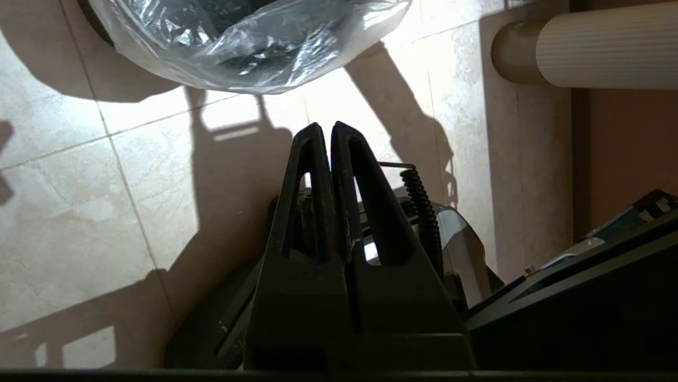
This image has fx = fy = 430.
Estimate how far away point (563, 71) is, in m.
0.841
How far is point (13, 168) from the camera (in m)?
0.500
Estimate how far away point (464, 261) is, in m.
0.584
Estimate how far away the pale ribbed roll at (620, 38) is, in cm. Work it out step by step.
Physical span ≈ 14.4 cm
Edge pixels: (620, 8), (620, 87)
Span in the image = 87 - 8 = 79 px
Distance = focal length · physical span / span in the image = 430 · 14.4 / 79 = 78.4 cm
